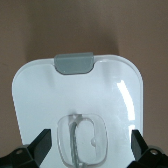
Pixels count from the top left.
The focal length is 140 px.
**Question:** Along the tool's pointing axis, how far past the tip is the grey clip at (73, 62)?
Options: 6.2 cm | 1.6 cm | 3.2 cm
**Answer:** 6.2 cm

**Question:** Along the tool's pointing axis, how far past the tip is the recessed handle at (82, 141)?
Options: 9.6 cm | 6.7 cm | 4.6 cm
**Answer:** 9.6 cm

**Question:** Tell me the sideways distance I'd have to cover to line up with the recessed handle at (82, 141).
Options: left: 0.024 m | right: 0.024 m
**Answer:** left: 0.024 m

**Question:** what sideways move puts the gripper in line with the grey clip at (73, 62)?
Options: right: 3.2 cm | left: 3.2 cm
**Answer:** left: 3.2 cm

